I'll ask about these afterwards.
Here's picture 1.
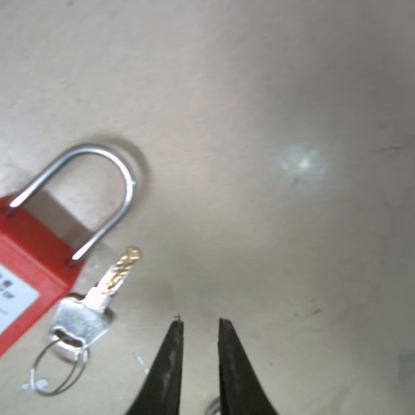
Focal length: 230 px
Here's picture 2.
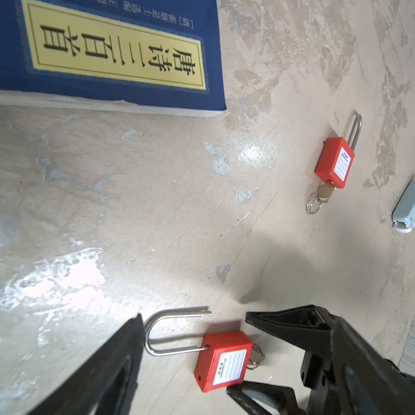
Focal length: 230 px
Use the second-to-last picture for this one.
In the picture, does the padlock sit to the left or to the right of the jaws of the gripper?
Left
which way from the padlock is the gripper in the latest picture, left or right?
Left
